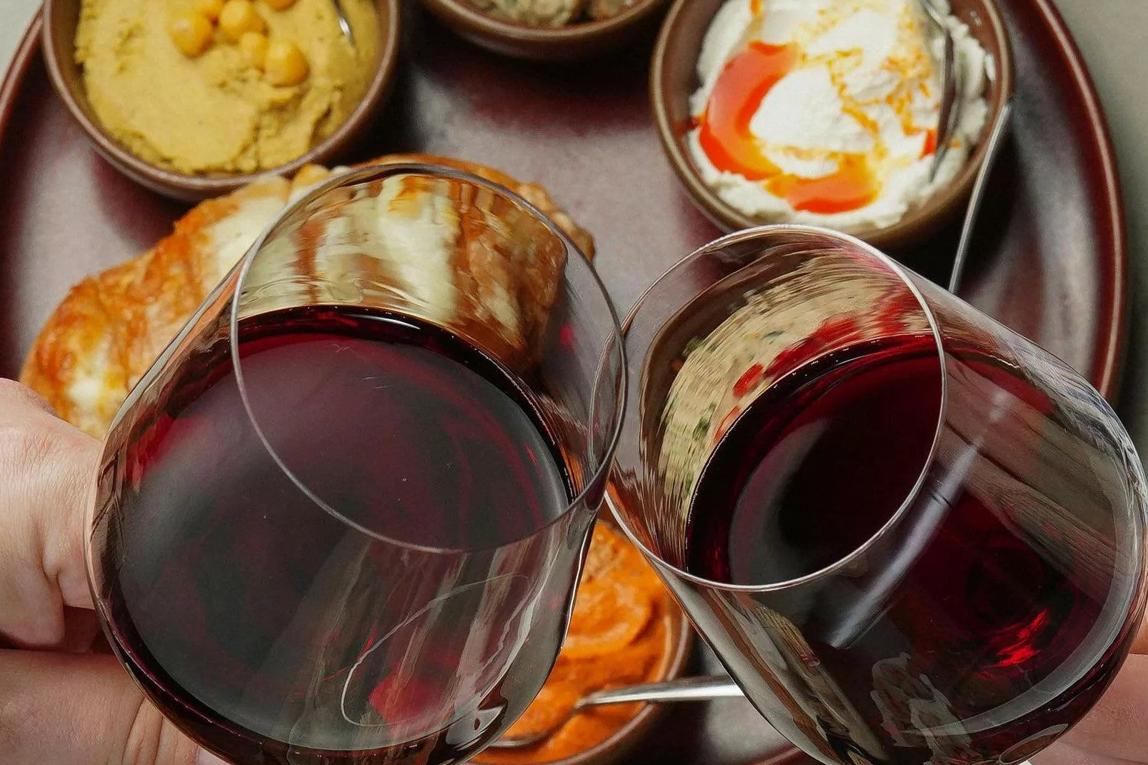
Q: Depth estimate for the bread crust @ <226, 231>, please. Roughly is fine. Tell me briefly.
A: 63 cm, roughly.
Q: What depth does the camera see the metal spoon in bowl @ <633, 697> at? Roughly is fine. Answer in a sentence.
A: The depth is 58 cm.
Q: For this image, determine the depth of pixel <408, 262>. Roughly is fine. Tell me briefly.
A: Maybe 44 cm.
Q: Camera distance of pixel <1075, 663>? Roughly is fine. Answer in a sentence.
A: Pixel <1075, 663> sits about 42 cm away.
